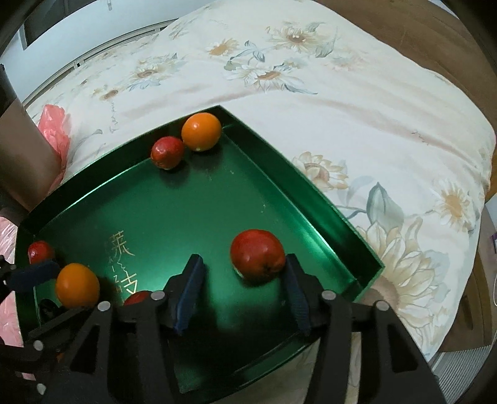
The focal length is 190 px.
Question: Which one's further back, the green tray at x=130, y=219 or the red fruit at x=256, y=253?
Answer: The green tray is the more distant one.

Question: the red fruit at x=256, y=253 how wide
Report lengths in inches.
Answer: About 1.2 inches.

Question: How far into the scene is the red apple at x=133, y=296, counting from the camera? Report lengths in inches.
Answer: Maybe 3.6 inches.

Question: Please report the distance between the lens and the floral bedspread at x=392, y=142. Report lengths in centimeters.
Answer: Roughly 18.5 centimeters.

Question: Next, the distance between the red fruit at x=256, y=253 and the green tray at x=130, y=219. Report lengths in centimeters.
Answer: The distance is about 11.5 centimeters.

